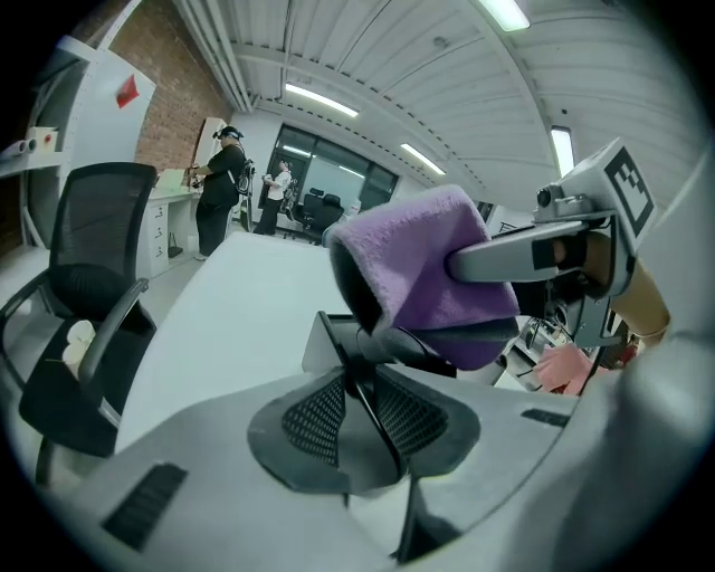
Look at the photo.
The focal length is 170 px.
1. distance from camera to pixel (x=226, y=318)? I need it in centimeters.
20.2 cm.
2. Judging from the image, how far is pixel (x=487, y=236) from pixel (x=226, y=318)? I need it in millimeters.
315 mm.
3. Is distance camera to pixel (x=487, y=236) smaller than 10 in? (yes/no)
Yes.
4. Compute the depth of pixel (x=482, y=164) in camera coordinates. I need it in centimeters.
249.7 cm.
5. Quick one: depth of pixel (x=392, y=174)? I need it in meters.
4.584 m.
